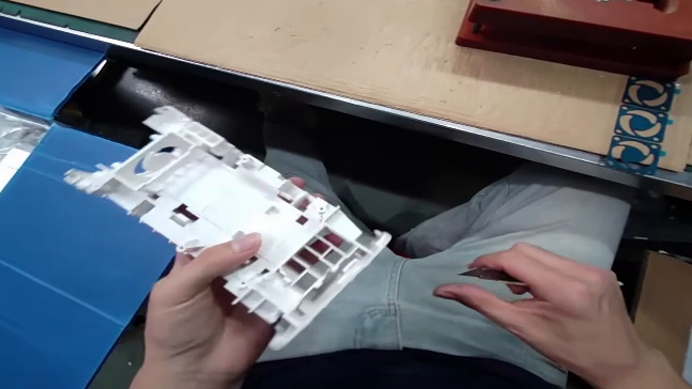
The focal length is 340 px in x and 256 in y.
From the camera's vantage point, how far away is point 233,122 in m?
1.00

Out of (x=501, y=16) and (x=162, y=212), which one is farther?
(x=501, y=16)

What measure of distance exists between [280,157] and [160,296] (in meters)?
0.61

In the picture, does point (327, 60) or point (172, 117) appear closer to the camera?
point (172, 117)

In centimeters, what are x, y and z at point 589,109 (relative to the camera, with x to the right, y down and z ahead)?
(22.5, -10.6, 30.8)

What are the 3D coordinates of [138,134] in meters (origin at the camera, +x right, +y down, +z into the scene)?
(-0.699, -0.270, 1.133)

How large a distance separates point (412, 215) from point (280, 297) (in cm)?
79.7

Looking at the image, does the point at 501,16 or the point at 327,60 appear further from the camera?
the point at 327,60

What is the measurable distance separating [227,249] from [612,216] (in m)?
0.42

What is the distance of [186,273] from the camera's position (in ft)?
0.61

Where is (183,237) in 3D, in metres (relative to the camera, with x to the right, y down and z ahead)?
(-0.096, 0.033, 0.207)

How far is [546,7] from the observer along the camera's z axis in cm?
25.5

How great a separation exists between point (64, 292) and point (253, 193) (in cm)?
25.0

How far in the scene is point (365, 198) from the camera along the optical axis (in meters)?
0.98

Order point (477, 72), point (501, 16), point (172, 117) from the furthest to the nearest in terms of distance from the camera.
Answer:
point (477, 72)
point (501, 16)
point (172, 117)

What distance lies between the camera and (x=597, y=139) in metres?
0.30

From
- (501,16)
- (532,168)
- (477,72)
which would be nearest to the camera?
(501,16)

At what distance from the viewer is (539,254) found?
0.25m

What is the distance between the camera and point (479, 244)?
0.44 m

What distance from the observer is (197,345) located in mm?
194

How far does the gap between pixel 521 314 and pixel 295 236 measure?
0.539ft

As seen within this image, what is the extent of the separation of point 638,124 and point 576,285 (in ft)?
0.73

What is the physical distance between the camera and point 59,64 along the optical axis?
0.38 m
